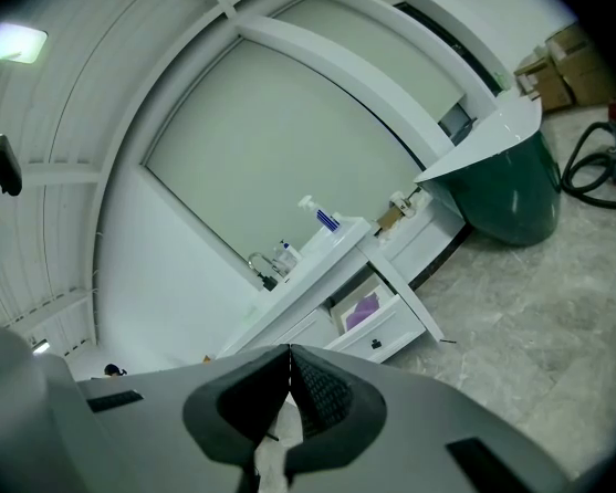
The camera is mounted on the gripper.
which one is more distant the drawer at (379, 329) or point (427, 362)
point (427, 362)

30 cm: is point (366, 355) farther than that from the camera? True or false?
true

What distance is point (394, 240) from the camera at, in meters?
1.050 m

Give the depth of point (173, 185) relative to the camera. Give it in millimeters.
1216 mm

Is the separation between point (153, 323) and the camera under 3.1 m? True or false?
true

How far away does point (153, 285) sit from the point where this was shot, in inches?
49.4 in

